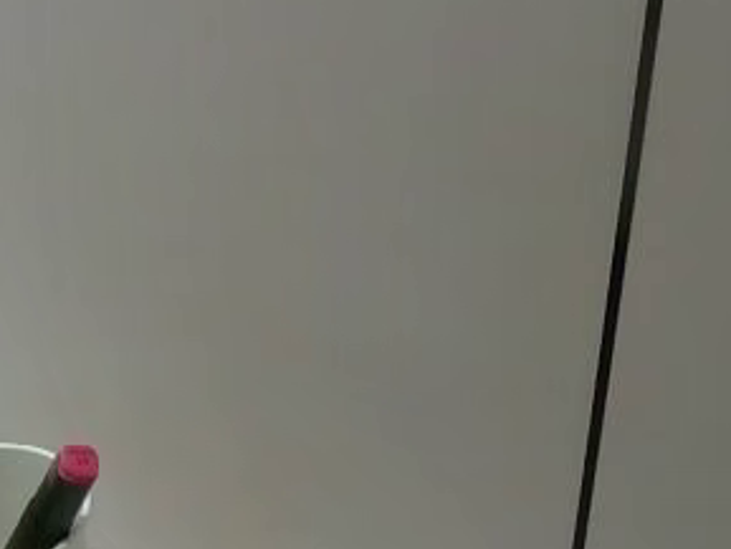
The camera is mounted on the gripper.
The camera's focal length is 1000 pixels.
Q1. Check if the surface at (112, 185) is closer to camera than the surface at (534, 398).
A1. no

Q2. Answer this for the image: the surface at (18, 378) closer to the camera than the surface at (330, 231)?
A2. no

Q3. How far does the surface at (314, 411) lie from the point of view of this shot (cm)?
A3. That's 39.1cm.

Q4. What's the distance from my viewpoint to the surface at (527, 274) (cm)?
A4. It's 32.3cm away.

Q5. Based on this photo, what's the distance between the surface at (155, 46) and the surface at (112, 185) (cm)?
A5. Roughly 6.4cm.

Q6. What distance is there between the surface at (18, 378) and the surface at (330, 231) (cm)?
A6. 20.4cm

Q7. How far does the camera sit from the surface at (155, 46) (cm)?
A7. It's 36.7cm away.

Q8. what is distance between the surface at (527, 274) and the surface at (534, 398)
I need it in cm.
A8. Looks like 4.5cm.

